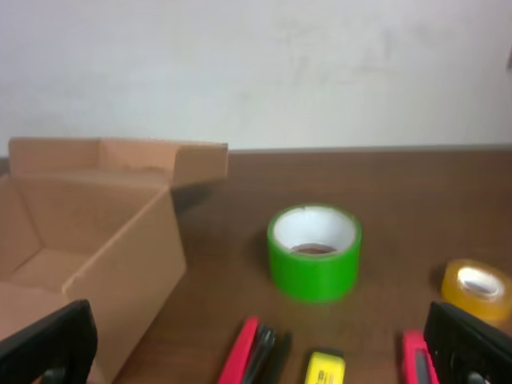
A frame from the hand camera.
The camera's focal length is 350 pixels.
To guide a person at the camera from the yellow tape roll located at <478, 288> to the yellow highlighter located at <326, 364>, do I say go right or left?
Answer:
left
If the robot kept only the left half of the image, would the part of the cardboard box located at <59, 235> still be visible?
Answer:
yes
If the screen darkens row by row starting at the bottom, which of the green tape roll located at <313, 230> or the yellow highlighter located at <326, 364> goes dark first?
Answer:
the yellow highlighter
If you reflected this image in a mirror held along its bottom edge, would the reflection show the yellow highlighter located at <326, 364> to the right or left of the yellow tape roll located at <478, 288>?
Answer:
left
With a depth crop keeping only points farther than some threshold, which of the yellow highlighter located at <326, 364> or the green tape roll located at <313, 230> could be kept while the other is removed?
Answer:
the green tape roll
